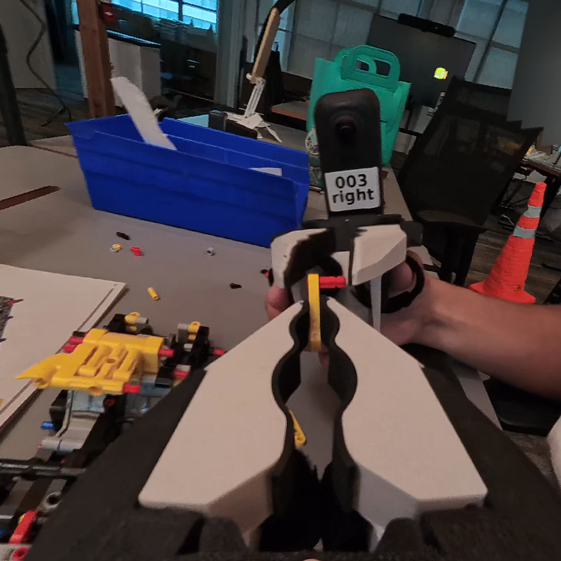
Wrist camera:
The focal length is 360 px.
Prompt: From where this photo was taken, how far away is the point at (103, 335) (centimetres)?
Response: 21.7

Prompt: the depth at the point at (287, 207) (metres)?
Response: 0.492

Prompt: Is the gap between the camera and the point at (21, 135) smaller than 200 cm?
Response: yes

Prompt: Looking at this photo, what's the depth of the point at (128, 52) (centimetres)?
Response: 479.3

